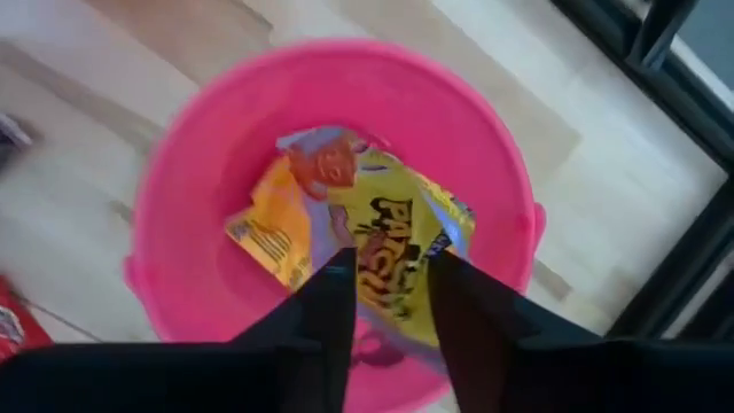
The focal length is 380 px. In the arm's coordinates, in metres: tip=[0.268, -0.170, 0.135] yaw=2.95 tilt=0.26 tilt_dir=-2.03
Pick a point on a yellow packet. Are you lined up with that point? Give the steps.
Yellow packet: pixel (373, 248)
Going straight down, the gripper lands at: (401, 267)
Gap right in the image ≈ -0.008 m
Gap up in the image ≈ 0.005 m
Image right, in the arm's axes = (cos(yaw), sin(yaw)) = (cos(2.95), sin(2.95)) = (-0.982, 0.190)
Image up, in the arm's axes = (-sin(yaw), cos(yaw)) = (-0.190, -0.982)
Move = gap right × image right + gap up × image up = -0.008 × (-0.982, 0.190) + 0.005 × (-0.190, -0.982) = (0.007, -0.006) m
New position = tip + move = (0.268, -0.170) + (0.007, -0.006) = (0.275, -0.176) m
Length of the move = √(0.007² + (-0.006)²) = 0.009 m
Lined up (within 0.02 m)? 0.009 < 0.02, so yes
